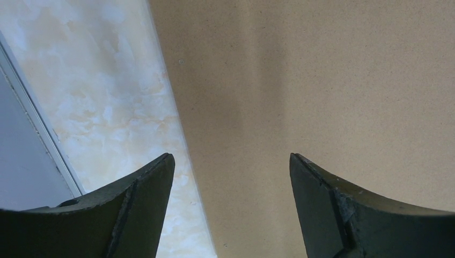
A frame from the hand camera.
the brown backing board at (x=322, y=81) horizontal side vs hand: Right.
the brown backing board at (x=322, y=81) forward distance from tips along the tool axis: 6.9 centimetres.
